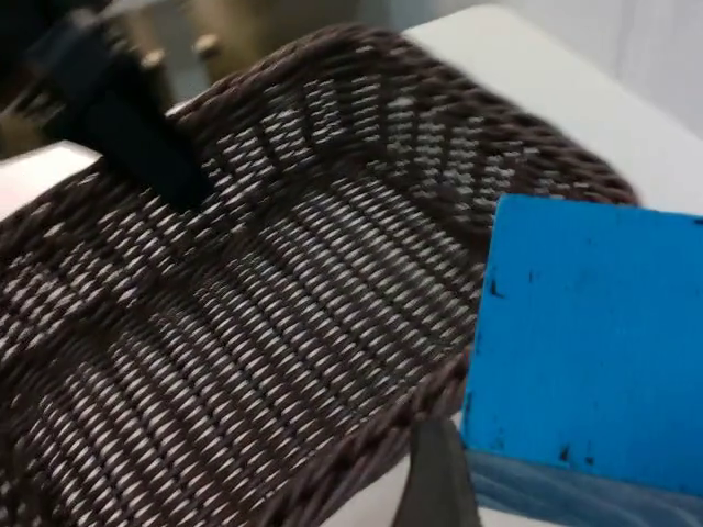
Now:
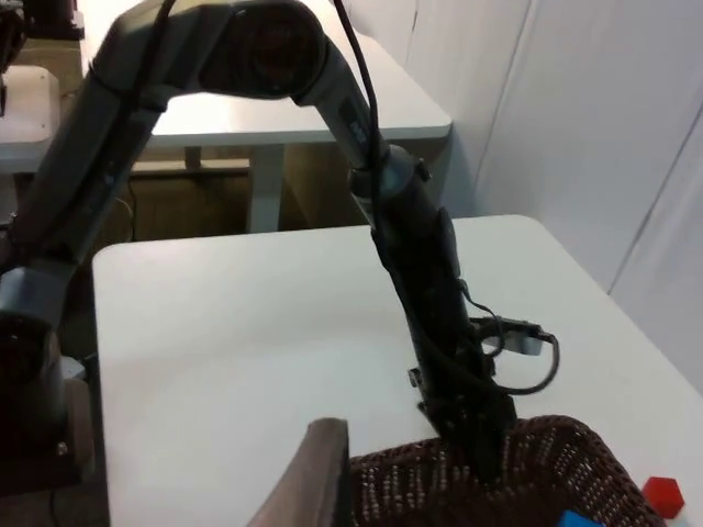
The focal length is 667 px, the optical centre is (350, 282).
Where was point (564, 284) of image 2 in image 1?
[550, 76]
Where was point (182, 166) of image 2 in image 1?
hidden
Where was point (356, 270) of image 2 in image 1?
hidden
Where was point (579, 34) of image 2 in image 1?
out of view
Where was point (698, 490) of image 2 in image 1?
out of view
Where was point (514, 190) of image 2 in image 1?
out of view
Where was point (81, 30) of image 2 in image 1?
out of view
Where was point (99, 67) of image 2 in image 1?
moved
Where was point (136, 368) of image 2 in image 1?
out of view
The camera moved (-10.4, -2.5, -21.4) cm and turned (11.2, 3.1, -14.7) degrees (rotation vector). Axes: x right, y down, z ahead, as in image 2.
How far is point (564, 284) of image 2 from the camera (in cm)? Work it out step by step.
Same point in image 1: (550, 76)
Lens distortion: small
Without the rotation = (550, 76) rotated by (-11.2, -3.1, 14.7) degrees = (533, 263)
Parallax in x = 533 − 564 = -31 px
Pixels from centre = 533 − 350 = 183 px
Depth = (focal length × move right − pixels from centre × move ahead) ÷ parallax = (667 × (-10.4) − 183 × (-21.4)) ÷ (-31) = (-6936.8 − (-3916.2)) ÷ (-31) = -3020.6 ÷ (-31) = 97.4 cm
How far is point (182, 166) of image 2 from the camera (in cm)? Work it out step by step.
Same point in image 1: hidden, so can't triangulate
Depth by eye ≈ 241.2 cm
